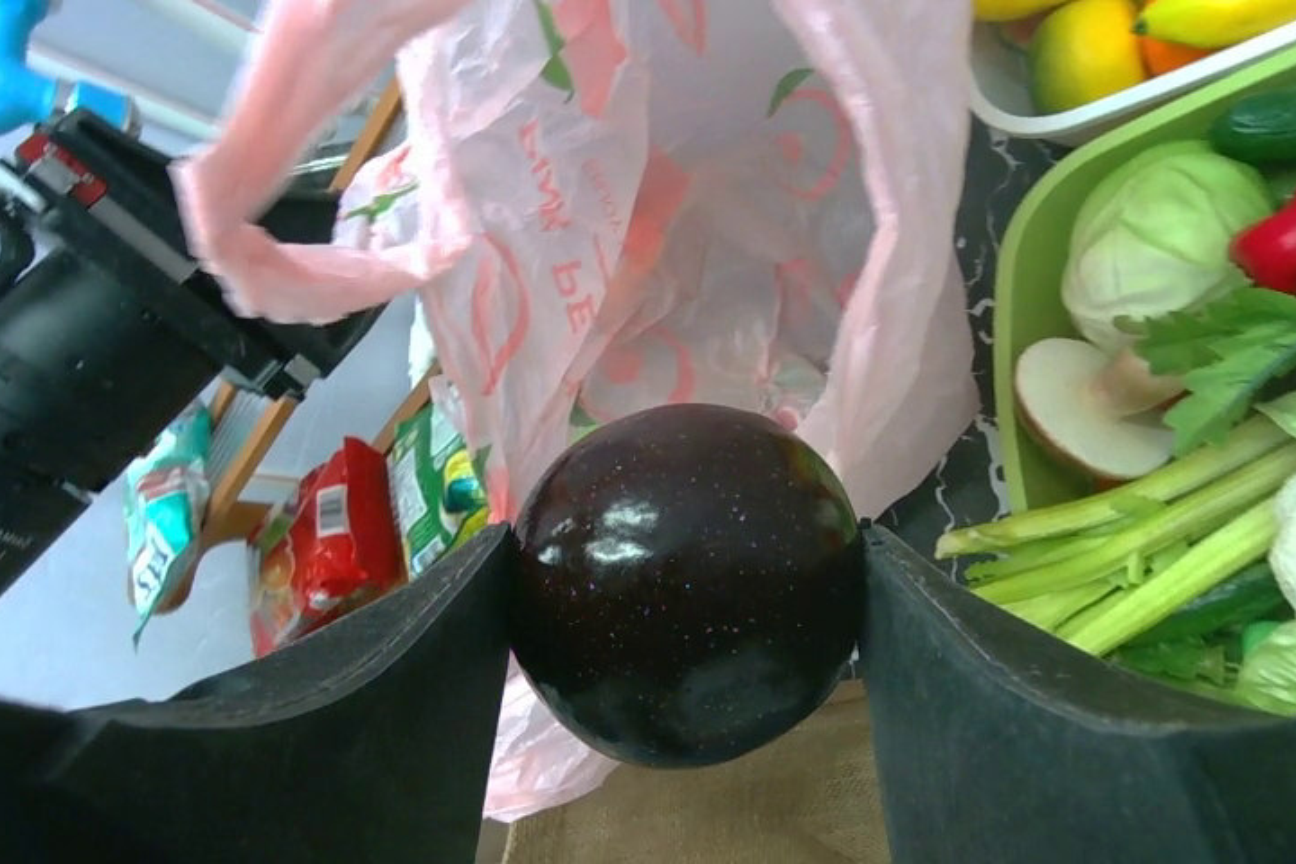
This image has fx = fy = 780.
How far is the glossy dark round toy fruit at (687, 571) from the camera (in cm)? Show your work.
Physical span ≈ 6.1 cm
Opposite edges: (687, 405), (687, 765)
Span in the image = 765 − 405 = 360 px
Depth = focal length × physical span / span in the image = 780 × 6.1 / 360 = 13.2 cm
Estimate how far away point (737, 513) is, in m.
0.127
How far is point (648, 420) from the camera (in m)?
0.142
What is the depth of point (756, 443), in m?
0.135
